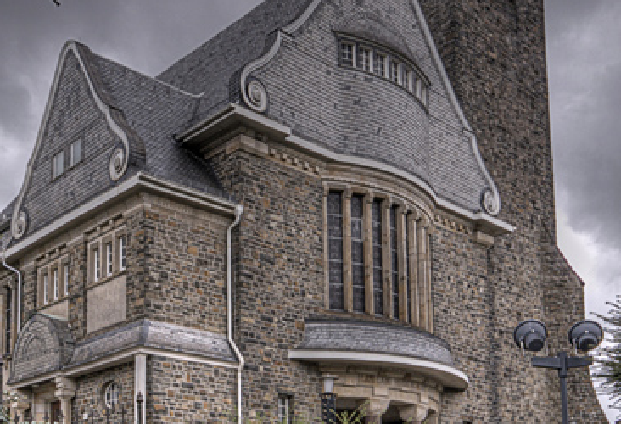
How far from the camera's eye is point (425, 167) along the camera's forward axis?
26.6 m

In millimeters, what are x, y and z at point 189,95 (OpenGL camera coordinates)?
(-3126, 2989, -26491)

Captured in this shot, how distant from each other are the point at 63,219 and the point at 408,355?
27.9 feet

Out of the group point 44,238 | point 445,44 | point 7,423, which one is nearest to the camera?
point 7,423

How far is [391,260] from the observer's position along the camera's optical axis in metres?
24.8

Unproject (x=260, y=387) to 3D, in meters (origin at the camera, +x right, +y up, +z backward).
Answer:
(-1.07, -3.74, -21.86)

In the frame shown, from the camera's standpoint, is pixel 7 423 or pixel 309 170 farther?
pixel 309 170

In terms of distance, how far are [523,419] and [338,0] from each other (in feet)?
42.2

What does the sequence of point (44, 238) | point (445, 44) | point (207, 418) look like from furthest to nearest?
point (445, 44) → point (44, 238) → point (207, 418)

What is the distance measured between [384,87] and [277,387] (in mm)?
8200

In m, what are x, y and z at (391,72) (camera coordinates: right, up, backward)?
(2.06, 3.59, -26.60)

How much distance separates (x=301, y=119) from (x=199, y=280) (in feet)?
15.1

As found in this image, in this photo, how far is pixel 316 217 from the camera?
2386 centimetres

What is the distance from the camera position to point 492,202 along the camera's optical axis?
29.6m

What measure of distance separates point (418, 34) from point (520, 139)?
6.40m

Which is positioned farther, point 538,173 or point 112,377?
point 538,173

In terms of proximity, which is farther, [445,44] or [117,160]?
[445,44]

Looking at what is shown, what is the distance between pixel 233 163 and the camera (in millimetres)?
22841

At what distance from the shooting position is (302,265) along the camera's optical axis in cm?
2336

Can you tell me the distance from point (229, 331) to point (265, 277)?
1527mm

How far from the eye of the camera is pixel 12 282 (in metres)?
28.8

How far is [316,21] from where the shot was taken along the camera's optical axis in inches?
992

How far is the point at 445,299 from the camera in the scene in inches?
1071
